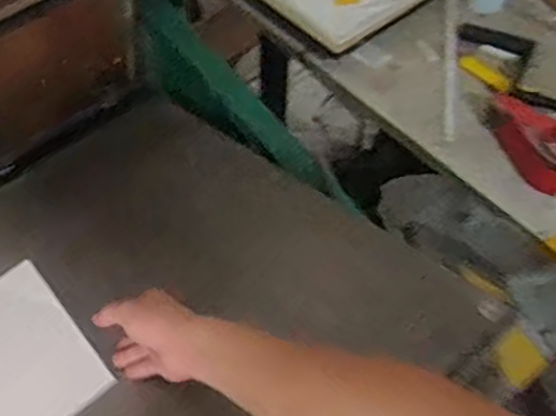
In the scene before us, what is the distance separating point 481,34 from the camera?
1121 mm

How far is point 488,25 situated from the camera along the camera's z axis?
113.4 centimetres

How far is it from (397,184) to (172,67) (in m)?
0.84

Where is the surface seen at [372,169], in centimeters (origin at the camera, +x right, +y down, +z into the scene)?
(25.0, -10.4, 177.6)

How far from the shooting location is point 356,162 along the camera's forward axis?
70.56 inches

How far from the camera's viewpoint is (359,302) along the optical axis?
2.169ft

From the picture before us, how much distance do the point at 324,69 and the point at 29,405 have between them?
68.7 centimetres

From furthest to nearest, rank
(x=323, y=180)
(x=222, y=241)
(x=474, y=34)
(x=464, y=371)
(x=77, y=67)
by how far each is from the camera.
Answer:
(x=474, y=34), (x=77, y=67), (x=323, y=180), (x=222, y=241), (x=464, y=371)

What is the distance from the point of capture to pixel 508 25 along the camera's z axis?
1.13 m

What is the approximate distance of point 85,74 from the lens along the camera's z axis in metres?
1.03

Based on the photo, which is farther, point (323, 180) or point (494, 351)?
point (323, 180)

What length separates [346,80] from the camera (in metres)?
1.05

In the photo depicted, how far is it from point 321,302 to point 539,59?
2.061 ft

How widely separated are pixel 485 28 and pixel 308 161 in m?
0.43

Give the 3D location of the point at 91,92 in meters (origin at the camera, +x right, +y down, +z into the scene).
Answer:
(-0.317, -0.197, 1.059)

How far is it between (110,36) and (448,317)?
68.0 centimetres

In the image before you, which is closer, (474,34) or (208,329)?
(208,329)

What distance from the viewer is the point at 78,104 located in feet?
3.49

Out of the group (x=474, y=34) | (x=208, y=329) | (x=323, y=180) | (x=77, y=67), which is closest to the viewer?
(x=208, y=329)

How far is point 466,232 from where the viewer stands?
1.67 m

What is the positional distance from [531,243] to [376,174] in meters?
0.87

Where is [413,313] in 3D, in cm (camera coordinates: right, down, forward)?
(12.8, 10.1, 64.2)
